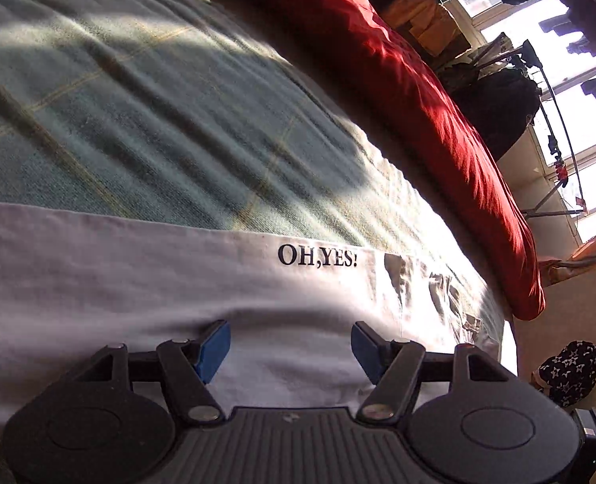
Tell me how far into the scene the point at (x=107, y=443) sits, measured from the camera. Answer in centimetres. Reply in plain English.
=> It's roughly 4.0 cm from the lens.
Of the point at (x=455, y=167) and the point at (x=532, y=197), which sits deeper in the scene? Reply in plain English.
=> The point at (x=532, y=197) is farther.
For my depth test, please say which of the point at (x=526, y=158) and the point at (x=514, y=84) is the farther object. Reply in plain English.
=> I think the point at (x=526, y=158).
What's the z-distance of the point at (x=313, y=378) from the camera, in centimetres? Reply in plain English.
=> Roughly 18.3 cm.
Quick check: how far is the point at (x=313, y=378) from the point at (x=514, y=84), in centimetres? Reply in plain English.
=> Approximately 177.9 cm.
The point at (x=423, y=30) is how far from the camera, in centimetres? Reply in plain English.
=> 113.9 cm or so.
